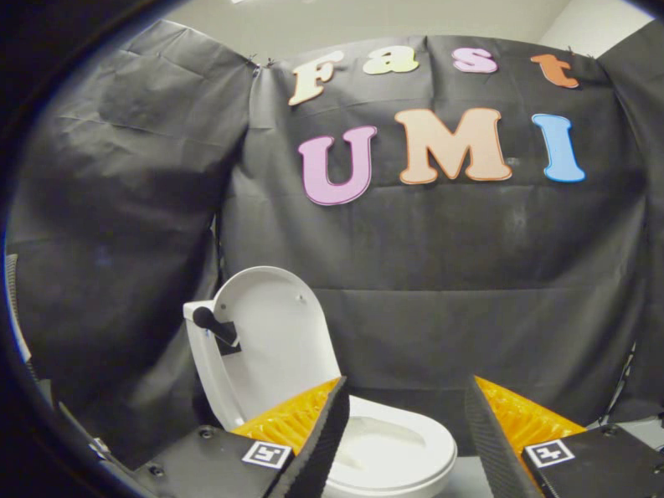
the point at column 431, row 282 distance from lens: 77.9 cm
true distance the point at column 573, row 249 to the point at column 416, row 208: 52.4 cm
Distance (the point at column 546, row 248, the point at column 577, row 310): 26.1 cm
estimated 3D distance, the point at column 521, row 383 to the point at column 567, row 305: 34.2 cm
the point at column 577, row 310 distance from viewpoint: 57.3 cm
